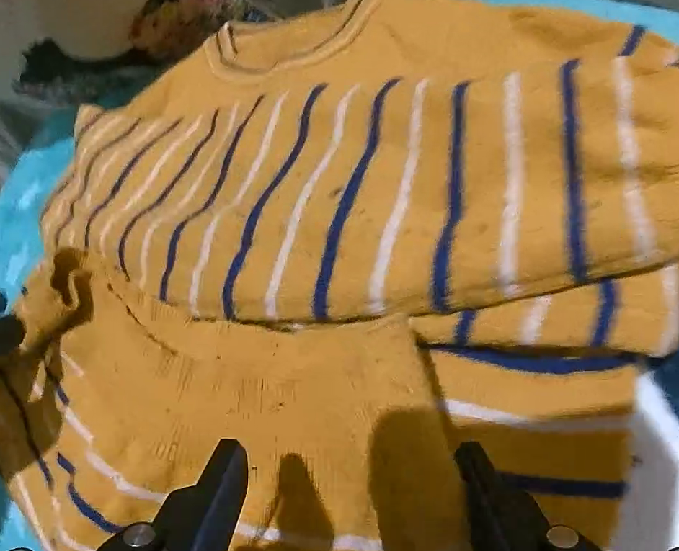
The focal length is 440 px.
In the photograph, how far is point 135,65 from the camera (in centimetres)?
33.8

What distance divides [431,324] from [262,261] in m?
0.076

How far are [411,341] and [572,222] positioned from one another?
6.5cm

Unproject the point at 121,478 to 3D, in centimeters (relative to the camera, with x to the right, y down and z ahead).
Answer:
(-10.4, 9.3, 17.5)

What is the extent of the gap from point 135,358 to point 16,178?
1.419ft

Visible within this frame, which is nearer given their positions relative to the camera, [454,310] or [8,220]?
[454,310]

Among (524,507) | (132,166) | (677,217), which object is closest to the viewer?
(524,507)

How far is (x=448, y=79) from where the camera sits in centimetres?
19.2

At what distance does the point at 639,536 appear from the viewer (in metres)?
0.096

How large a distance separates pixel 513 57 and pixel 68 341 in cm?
28.9

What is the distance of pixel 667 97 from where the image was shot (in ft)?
0.383

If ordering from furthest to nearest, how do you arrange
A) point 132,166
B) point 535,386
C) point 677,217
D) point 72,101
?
point 72,101
point 132,166
point 535,386
point 677,217

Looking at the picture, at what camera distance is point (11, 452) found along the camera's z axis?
0.208 meters

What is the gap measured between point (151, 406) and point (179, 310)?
0.049 m

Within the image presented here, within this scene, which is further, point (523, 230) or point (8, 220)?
point (8, 220)

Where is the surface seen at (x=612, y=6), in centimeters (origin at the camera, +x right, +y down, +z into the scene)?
(15.6, -16.5, 18.9)

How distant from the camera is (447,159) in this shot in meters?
0.162

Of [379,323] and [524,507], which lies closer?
[524,507]

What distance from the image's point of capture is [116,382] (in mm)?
205

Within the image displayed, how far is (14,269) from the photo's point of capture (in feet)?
1.123

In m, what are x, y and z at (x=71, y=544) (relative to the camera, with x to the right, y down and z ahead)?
(-0.139, 0.131, 0.165)

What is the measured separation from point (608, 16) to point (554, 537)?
0.263m

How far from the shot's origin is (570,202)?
0.417 ft
